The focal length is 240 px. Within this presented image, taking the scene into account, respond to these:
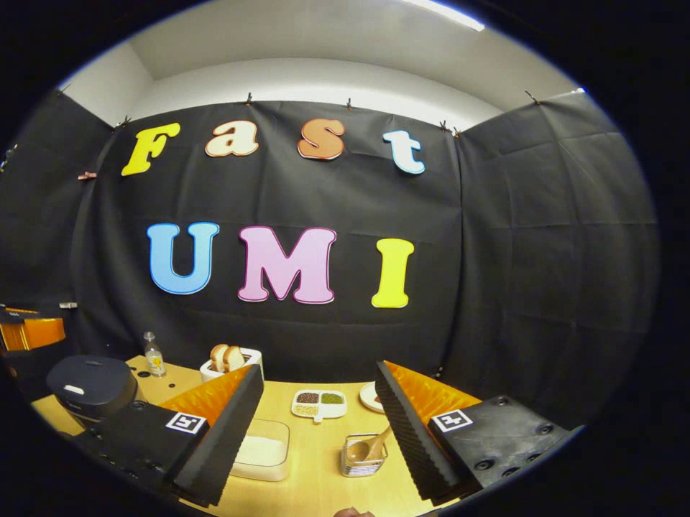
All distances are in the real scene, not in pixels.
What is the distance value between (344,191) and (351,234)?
0.207 meters

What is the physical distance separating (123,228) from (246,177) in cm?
57.7

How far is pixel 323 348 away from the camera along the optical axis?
0.822m

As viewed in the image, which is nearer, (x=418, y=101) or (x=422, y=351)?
(x=422, y=351)

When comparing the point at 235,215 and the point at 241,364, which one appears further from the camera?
the point at 235,215

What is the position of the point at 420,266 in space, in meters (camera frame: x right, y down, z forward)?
(0.326, 0.038, 0.951)

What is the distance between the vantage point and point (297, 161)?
2.793ft

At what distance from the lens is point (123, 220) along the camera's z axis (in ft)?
1.947

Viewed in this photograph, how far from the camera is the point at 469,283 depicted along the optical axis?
3.084ft

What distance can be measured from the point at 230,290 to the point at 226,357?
33.6 centimetres

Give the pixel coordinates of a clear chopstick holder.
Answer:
(364,460)

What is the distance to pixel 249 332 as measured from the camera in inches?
29.64

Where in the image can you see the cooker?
(90,387)

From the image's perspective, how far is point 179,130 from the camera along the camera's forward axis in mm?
671

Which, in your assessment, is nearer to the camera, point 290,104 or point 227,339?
point 227,339

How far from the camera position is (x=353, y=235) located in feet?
2.916

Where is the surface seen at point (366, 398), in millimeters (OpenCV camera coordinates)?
(80, 485, 586)

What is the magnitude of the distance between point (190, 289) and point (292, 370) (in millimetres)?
525

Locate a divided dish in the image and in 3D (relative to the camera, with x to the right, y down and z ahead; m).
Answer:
(318, 403), at (-0.062, 0.480, 0.549)

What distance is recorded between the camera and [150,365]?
0.478 meters
